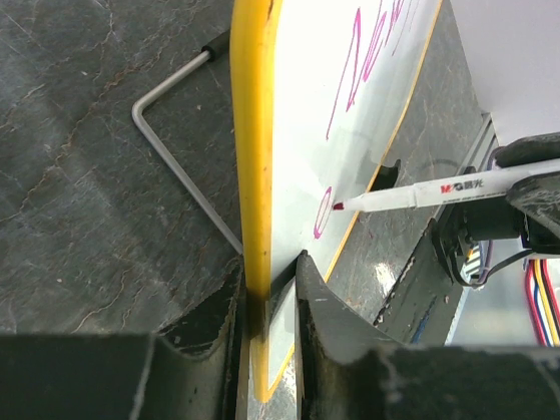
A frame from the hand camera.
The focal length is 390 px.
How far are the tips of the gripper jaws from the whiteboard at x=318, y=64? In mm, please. 85 millimeters
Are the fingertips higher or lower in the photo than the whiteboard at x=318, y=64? lower
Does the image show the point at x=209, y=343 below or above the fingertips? below
